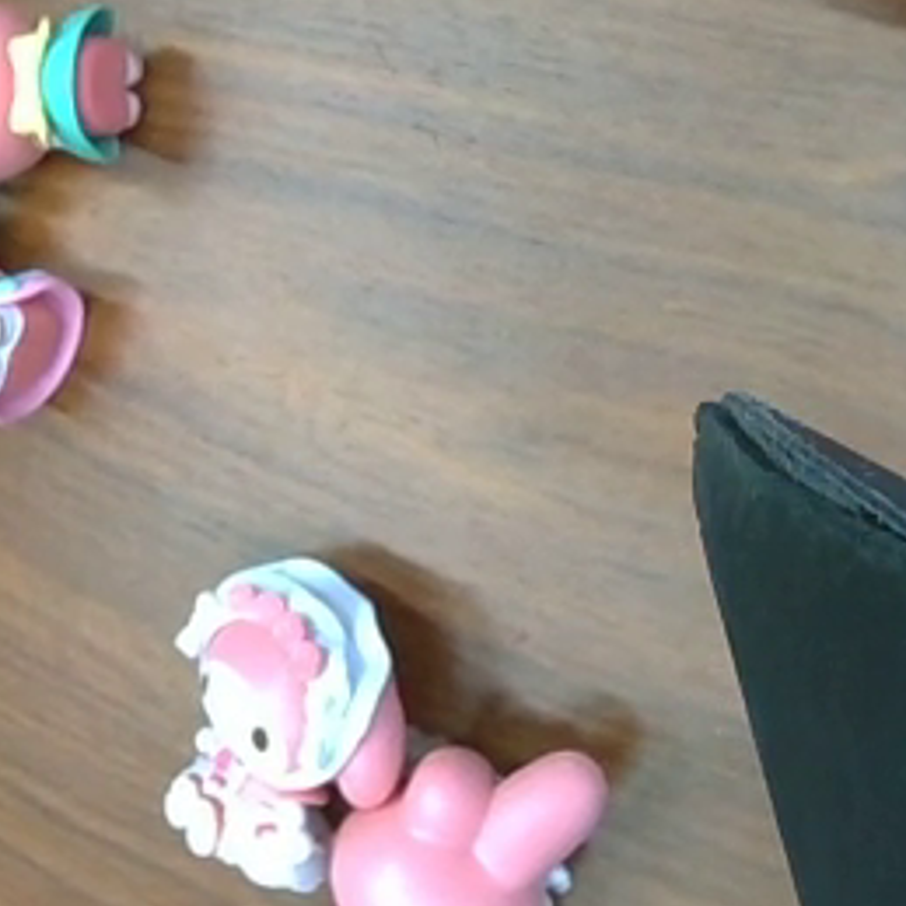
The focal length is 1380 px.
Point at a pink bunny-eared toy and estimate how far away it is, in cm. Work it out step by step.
Pixel: (285, 645)
Edges: (276, 885), (303, 561)
Size in the image = √((303 − 276)² + (885 − 561)²) = 325 px
Physical size ≈ 6.5 cm
Distance from the camera = focal length × physical size / size in the image = 1380 × 6.5 / 325 = 27.6 cm
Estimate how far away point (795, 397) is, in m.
0.27
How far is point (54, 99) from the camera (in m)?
0.31
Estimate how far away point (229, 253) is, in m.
0.33
